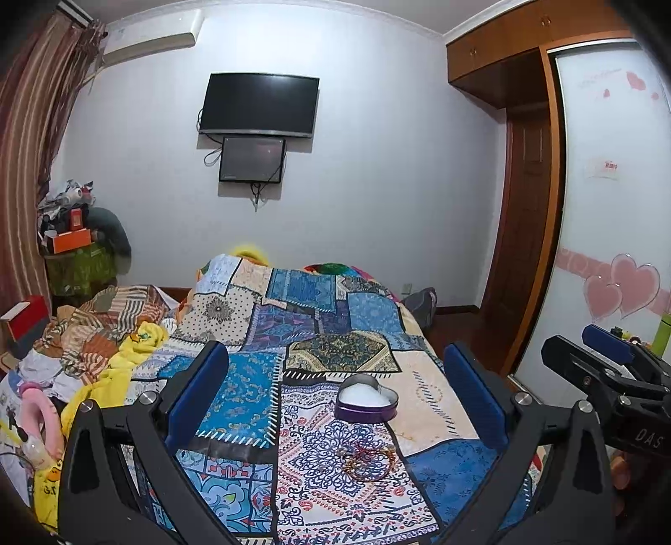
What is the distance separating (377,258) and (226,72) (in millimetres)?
1695

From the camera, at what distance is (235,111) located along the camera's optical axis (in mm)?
1278

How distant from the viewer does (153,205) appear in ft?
4.481

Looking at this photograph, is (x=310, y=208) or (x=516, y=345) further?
(x=310, y=208)

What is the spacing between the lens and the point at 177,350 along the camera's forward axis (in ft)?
1.769

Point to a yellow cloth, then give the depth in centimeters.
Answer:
[126,351], 48.3 centimeters

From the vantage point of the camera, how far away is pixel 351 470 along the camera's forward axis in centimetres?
25.6

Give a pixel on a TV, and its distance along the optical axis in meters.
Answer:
(257, 105), 1.301 meters

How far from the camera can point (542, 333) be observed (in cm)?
98.0

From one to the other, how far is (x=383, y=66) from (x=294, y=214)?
1.311 metres

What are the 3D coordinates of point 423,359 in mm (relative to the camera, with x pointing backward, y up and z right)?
(-538, -203, 199)

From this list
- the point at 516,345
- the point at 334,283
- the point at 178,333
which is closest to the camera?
the point at 178,333

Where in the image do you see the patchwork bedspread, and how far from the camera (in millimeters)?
(301, 318), 767 millimeters

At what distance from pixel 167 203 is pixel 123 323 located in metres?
0.936

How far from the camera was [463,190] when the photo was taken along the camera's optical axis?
1.887 metres

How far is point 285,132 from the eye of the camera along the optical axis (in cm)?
139.8

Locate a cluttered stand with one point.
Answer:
(79, 259)

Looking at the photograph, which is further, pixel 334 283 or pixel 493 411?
pixel 334 283

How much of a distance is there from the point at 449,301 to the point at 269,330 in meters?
1.934

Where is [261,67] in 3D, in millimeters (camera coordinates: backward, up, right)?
(-1274, 1355, -503)

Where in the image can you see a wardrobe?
[609,210]

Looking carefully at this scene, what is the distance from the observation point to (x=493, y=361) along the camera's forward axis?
5.081ft
